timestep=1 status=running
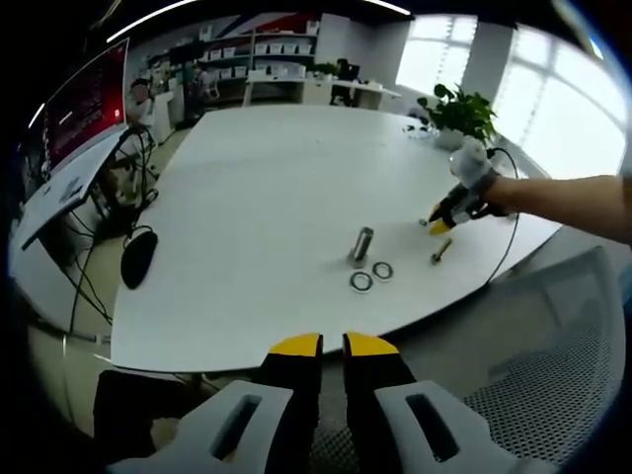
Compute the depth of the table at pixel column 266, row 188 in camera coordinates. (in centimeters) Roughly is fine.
43
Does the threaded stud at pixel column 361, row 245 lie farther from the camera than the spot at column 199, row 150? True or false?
false
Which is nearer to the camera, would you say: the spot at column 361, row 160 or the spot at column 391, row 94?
spot at column 361, row 160
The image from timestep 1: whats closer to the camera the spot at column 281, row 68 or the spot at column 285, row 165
spot at column 285, row 165
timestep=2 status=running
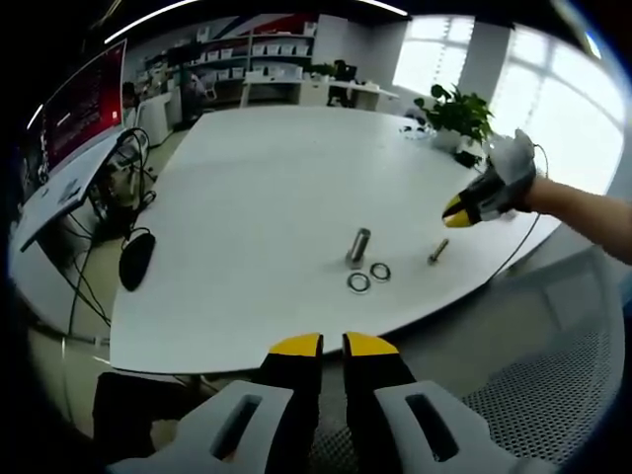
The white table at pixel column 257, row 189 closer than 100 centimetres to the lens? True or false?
true
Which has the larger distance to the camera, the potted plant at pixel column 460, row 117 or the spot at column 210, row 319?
potted plant at pixel column 460, row 117
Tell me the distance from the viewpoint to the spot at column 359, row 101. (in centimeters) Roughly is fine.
287
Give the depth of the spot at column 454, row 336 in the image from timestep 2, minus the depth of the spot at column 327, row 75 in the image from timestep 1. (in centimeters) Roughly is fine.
-220
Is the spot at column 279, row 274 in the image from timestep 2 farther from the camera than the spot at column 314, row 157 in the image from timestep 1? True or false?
false
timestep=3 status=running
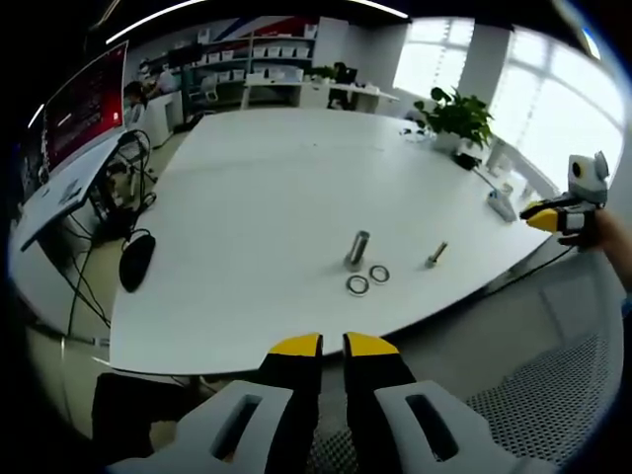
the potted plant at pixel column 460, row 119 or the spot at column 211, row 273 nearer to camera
spot at column 211, row 273
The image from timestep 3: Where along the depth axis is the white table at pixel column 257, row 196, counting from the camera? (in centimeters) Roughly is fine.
42
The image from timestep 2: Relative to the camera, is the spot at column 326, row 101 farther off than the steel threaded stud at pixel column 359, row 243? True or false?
true
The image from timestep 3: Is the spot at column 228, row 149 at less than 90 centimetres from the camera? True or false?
true
